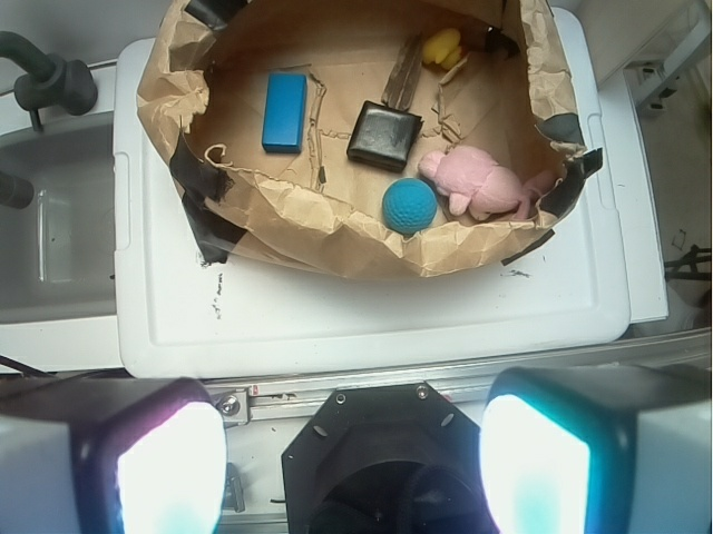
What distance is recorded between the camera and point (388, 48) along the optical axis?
30.3cm

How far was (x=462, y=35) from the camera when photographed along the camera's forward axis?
0.288m

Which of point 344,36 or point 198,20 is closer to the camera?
point 198,20

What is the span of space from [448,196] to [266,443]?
0.815ft

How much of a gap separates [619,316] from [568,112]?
197mm

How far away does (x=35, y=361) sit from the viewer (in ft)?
1.053

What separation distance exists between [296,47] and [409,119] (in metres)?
0.118

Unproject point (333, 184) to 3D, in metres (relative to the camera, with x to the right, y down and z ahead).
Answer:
(-0.004, -0.072, 0.301)

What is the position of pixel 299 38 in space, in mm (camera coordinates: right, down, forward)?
(-34, -198, 302)

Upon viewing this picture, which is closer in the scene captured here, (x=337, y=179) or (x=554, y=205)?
(x=554, y=205)

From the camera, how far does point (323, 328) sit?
30.0cm

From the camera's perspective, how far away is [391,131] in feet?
0.941

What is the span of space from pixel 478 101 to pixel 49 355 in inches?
17.34

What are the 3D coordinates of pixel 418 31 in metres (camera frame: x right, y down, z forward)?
(0.066, -0.199, 0.293)

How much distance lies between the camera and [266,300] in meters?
0.303

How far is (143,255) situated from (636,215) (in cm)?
43.2

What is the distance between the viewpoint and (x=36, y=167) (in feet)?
1.137

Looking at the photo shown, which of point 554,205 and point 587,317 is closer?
point 554,205

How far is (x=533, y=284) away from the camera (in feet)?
0.988

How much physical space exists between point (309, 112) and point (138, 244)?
7.21 inches

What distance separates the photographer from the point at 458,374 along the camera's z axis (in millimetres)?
298
